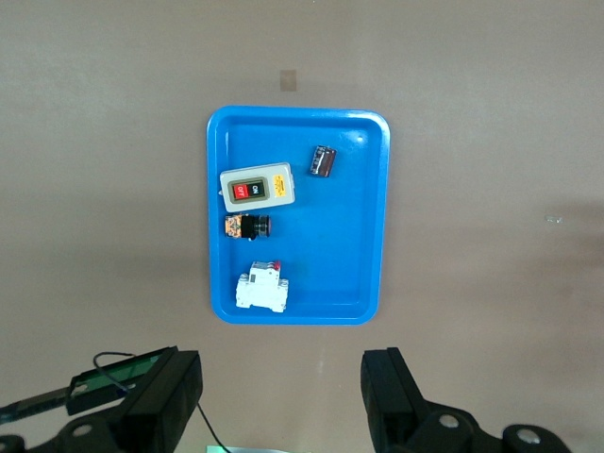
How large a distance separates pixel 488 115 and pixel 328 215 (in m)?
0.29

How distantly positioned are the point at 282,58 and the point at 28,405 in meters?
0.51

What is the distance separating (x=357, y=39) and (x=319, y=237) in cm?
29.7

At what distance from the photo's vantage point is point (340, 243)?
1.933 feet

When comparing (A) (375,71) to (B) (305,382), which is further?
(B) (305,382)

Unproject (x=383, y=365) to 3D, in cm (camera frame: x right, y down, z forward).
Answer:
(3.0, 5.1, 13.8)

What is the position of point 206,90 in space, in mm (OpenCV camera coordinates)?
(-144, -205, 532)

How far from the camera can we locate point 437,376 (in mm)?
648

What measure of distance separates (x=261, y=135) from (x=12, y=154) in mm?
374

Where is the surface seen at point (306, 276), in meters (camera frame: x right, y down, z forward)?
(0.002, 0.074, 0.600)

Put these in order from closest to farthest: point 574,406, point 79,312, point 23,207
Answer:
point 23,207 < point 79,312 < point 574,406

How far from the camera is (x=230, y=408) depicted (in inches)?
25.58

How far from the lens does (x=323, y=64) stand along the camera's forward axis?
20.82 inches

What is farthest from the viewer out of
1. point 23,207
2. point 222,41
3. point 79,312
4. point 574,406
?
point 574,406

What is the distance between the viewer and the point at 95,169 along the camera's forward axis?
21.73 inches

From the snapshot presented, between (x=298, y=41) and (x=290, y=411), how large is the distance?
612 millimetres

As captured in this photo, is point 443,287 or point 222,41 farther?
point 443,287

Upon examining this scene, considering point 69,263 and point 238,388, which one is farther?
point 238,388

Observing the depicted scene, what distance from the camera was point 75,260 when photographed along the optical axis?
58.2cm

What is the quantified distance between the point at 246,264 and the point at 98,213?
243mm

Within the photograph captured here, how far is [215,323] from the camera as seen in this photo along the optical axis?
61.3 centimetres

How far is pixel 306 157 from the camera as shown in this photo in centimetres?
55.8

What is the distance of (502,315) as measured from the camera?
0.63 m
